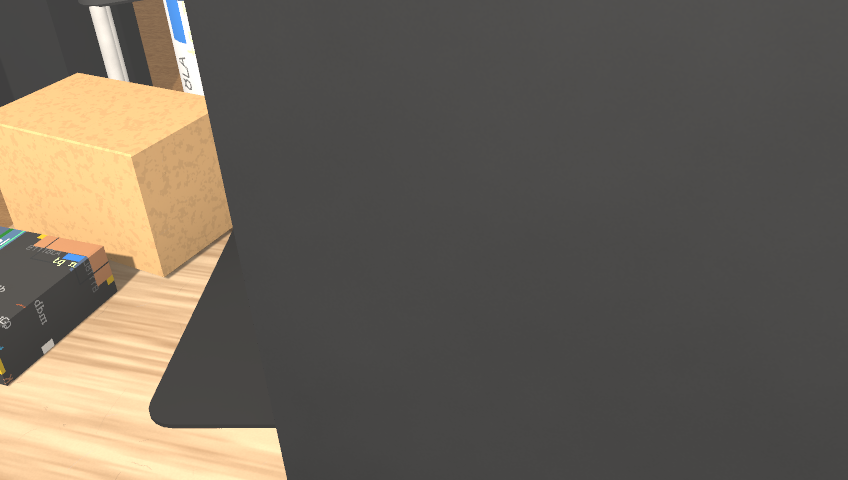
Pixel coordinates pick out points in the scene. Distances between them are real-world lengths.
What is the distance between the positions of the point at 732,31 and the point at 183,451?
0.806 feet

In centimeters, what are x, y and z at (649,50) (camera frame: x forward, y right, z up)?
(16.1, 4.2, 3.5)

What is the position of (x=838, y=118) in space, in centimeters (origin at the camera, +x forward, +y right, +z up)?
(15.5, 7.4, 2.2)

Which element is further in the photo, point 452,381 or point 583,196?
point 452,381

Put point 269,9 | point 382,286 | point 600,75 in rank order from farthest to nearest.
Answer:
point 382,286 → point 269,9 → point 600,75

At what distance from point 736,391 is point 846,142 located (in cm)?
6.4

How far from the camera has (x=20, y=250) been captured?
0.395 metres

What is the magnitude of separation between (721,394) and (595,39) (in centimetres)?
8.7

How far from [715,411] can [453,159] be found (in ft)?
0.275

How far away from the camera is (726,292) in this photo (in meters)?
0.182

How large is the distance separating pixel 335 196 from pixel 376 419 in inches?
2.84

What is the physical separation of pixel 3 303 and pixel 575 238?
270mm

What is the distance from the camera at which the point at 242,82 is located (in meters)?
0.202

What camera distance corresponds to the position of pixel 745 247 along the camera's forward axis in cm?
17.5

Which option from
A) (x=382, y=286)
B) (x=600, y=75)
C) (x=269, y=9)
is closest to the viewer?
(x=600, y=75)

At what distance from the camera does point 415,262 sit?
0.210 meters

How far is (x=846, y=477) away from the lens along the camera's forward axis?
0.195m

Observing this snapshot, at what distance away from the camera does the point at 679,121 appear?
0.166 m

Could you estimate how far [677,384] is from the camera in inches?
7.84

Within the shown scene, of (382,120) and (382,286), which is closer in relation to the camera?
(382,120)

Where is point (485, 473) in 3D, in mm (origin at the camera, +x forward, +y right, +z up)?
(240, 17, -65)

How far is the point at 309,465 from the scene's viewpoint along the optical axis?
26.9cm
